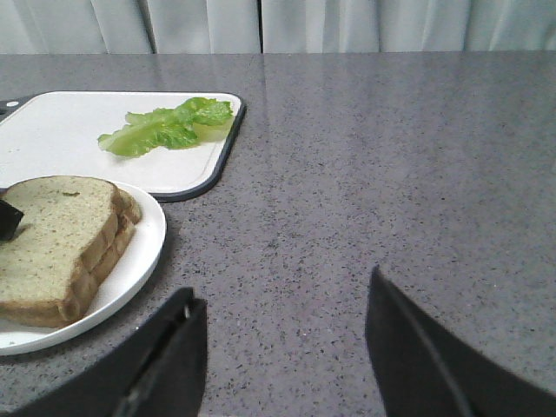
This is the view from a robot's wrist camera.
**Question:** tool tip to the plate located at x=143, y=251, distance please
Measure in inches. A rough figure will do. Just the number.
**Answer:** 10

**Question:** Is the separation between the thick bread located at x=52, y=234 and the tool tip below 4.3 inches?
**Answer:** Nope.

**Question:** what's the forward distance to the lettuce located at x=168, y=127 from the fingertips along the tool axis
Measure in inches. A rough figure will do. Just the number.
**Answer:** 15

